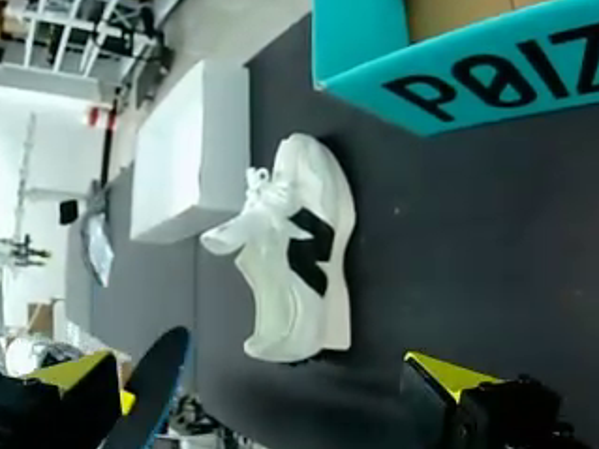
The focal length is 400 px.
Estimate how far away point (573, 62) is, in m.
0.20
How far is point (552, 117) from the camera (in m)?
0.28
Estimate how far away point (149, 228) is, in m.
0.81
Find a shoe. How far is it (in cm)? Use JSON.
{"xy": [290, 235], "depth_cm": 45.5}
